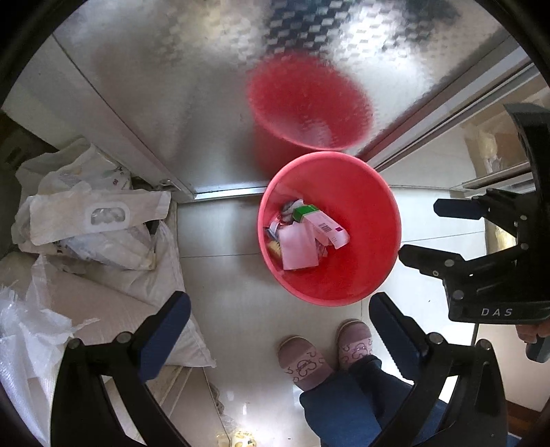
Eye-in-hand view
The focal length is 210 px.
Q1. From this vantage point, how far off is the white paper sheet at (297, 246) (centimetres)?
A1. 40.5

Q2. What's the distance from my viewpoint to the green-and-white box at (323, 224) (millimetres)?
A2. 403

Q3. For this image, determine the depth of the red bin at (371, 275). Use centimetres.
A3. 29.4

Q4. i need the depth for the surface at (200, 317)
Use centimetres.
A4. 43.7

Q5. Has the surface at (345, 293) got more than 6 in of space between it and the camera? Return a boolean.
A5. true

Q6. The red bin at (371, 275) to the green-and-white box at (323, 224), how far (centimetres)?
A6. 14.7

